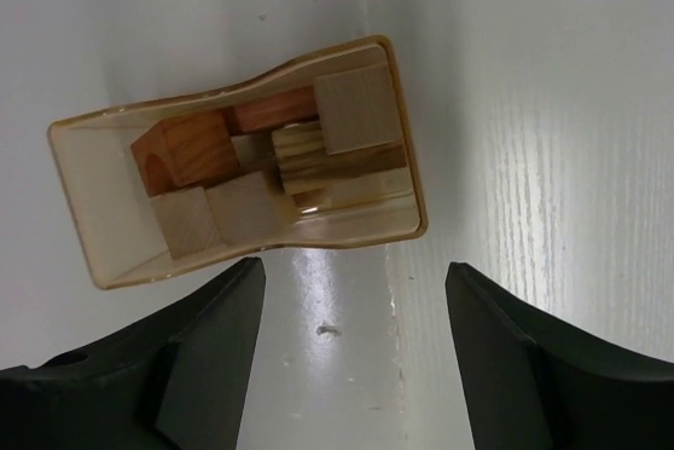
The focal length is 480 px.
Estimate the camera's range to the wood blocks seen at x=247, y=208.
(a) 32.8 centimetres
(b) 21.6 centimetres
(b)

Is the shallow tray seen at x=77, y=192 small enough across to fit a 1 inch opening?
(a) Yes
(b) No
(b)

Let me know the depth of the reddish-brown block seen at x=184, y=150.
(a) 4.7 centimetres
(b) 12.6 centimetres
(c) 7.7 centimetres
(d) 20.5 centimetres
(d)

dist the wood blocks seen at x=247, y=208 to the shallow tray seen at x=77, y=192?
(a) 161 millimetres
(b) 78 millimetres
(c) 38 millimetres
(b)

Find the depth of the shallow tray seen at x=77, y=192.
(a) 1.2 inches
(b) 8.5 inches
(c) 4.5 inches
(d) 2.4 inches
(b)

